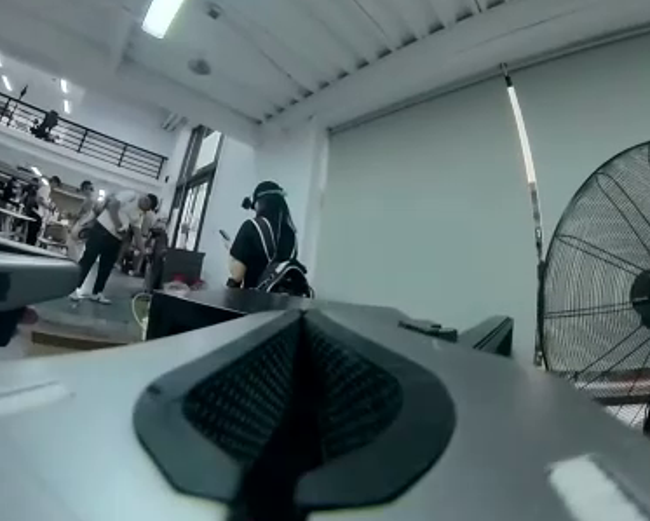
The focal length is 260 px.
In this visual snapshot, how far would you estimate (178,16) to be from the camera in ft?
4.236

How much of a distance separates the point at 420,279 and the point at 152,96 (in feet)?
10.456

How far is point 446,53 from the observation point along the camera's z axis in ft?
4.561

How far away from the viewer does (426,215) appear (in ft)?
5.978

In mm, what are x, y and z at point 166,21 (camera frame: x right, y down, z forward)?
(-1049, -1485, 1048)

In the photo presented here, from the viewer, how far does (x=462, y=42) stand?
51.11 inches

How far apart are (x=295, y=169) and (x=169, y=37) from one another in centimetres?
178.7

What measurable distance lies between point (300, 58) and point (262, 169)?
1456 millimetres

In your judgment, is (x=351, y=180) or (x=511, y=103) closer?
(x=511, y=103)

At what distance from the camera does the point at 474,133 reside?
5.128ft

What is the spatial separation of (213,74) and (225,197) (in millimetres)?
1831

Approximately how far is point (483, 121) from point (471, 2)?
85.7 cm

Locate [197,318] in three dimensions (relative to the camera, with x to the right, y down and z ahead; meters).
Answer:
(-0.146, 0.073, 0.296)

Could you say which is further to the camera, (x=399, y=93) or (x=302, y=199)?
(x=302, y=199)

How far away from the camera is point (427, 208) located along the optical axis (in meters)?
1.812

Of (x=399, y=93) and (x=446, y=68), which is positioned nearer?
(x=446, y=68)

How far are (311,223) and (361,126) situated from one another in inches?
41.52

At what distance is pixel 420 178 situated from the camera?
1.851 metres

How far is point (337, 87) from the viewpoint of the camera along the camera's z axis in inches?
83.10

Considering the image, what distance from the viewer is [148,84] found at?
79.29 inches

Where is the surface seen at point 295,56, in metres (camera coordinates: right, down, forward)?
(-0.241, -1.743, 1.796)
